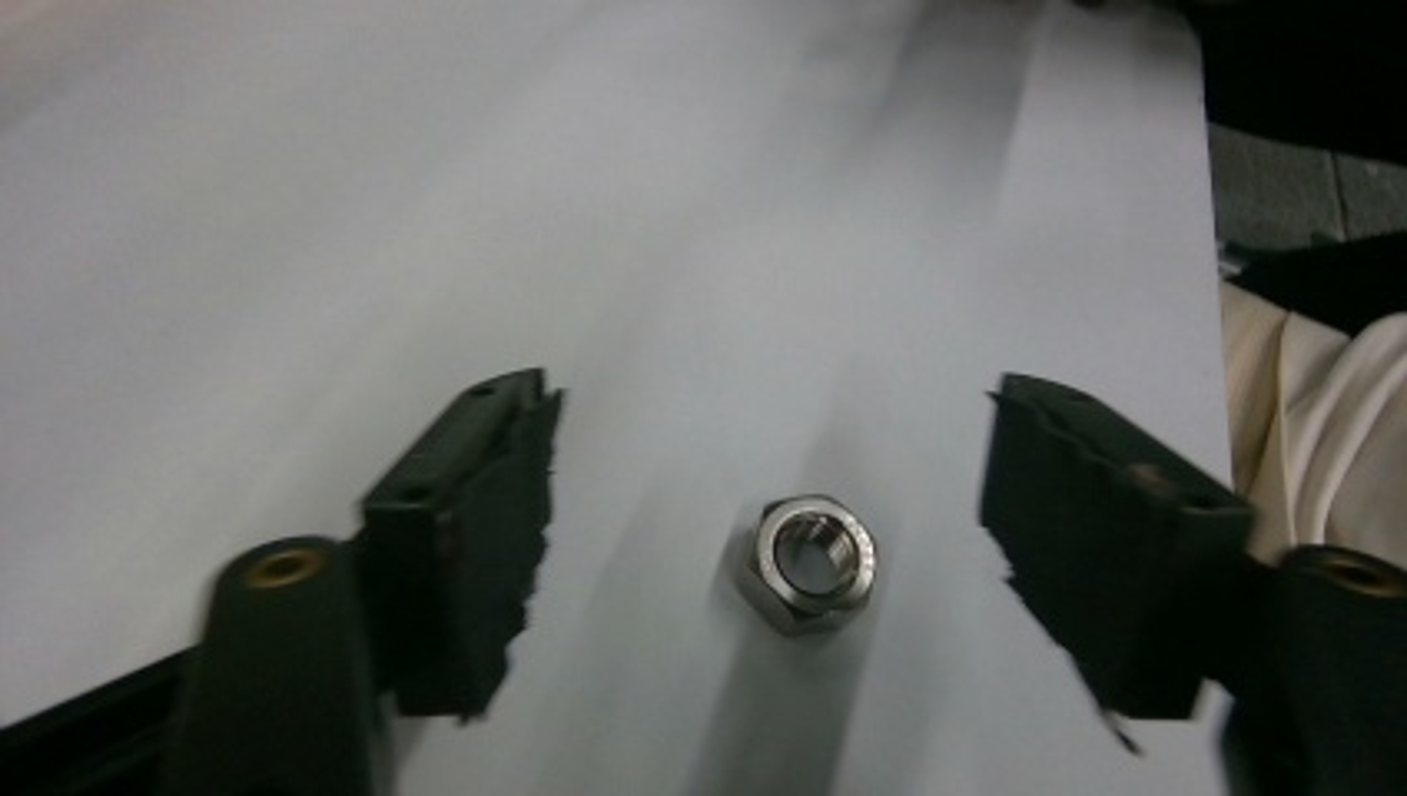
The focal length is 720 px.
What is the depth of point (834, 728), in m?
0.116
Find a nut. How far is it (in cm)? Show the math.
Pixel: (804, 601)
Opposite edges: (759, 517), (856, 613)
Size in pixels = √((856 - 759)² + (613 - 517)²) = 136 px
Physical size ≈ 2.2 cm
Depth = focal length × physical size / size in pixels = 720 × 2.2 / 136 = 11.6 cm
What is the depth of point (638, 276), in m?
0.159
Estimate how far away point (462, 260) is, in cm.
15.5
